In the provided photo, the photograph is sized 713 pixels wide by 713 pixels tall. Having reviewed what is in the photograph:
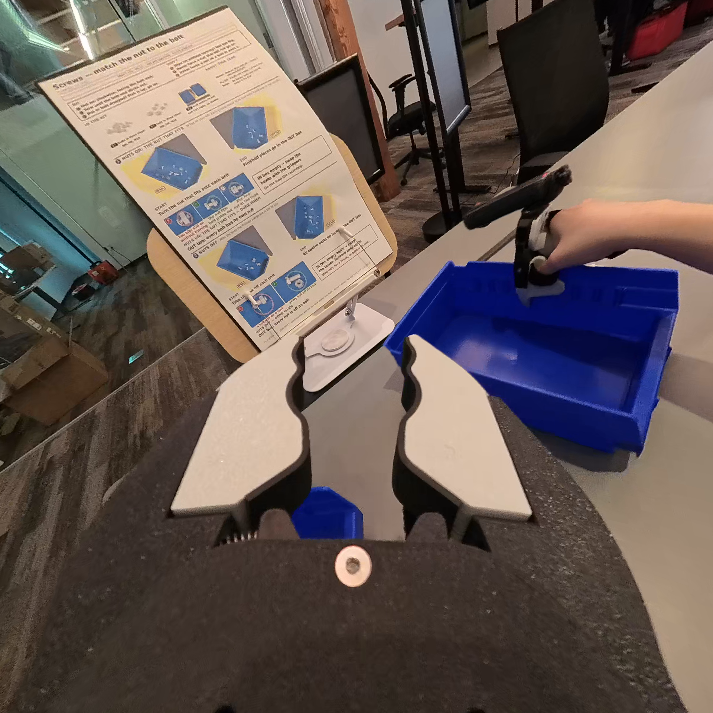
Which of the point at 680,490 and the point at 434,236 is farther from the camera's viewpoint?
the point at 434,236

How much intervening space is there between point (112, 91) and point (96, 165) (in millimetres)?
6470

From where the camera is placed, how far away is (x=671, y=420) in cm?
33.2

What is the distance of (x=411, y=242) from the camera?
2.315 m

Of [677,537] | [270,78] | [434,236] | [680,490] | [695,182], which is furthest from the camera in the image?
[434,236]

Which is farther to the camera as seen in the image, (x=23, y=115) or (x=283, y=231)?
(x=23, y=115)

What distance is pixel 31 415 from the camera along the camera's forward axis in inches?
97.78

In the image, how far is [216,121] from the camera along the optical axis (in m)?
0.414

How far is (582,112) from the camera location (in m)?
1.189

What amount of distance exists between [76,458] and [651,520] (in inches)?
114.37

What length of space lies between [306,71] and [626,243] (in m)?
4.416

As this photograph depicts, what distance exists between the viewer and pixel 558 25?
1075mm

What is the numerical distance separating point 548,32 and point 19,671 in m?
3.154

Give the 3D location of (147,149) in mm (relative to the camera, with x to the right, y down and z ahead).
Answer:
(-272, -270, 389)

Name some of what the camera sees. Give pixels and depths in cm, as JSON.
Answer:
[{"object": "blue bin", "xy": [571, 420], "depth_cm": 31.6}, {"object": "grey table", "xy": [636, 540], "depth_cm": 27.9}, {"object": "printed instruction sheet", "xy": [231, 193], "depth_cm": 41.8}]

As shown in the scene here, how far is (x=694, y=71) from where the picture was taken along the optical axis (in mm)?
949

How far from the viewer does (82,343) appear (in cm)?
386.3

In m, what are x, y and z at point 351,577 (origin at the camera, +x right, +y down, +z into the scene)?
(-0.001, 0.038, 0.052)
